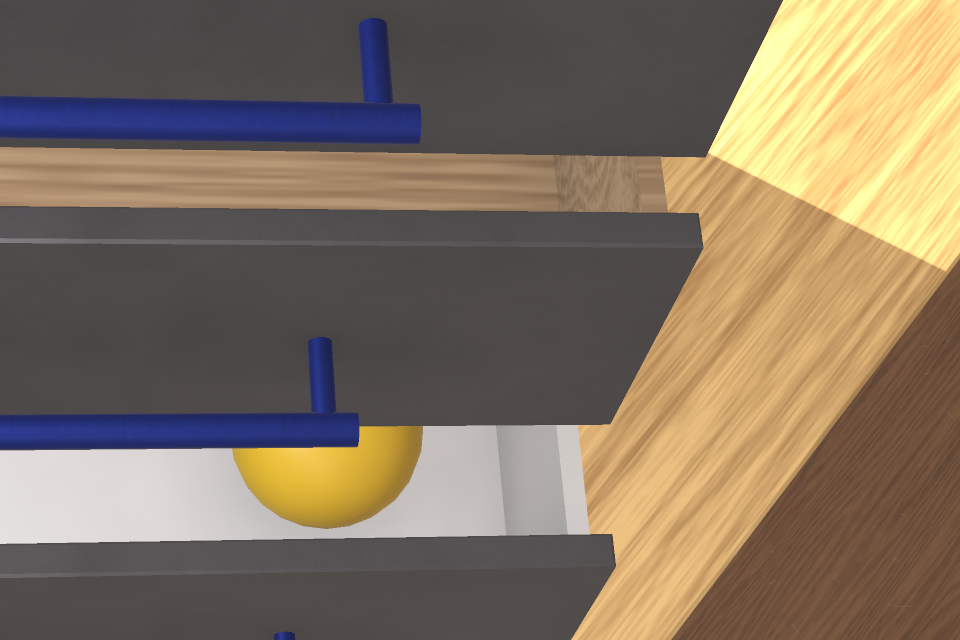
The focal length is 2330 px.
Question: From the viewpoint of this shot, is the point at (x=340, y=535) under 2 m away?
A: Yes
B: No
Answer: A

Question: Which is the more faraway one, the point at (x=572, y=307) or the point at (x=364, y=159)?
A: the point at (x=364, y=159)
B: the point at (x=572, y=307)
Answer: A

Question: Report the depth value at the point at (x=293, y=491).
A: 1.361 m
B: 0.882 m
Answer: B

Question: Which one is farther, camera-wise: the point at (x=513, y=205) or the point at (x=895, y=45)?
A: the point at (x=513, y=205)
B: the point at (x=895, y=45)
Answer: B

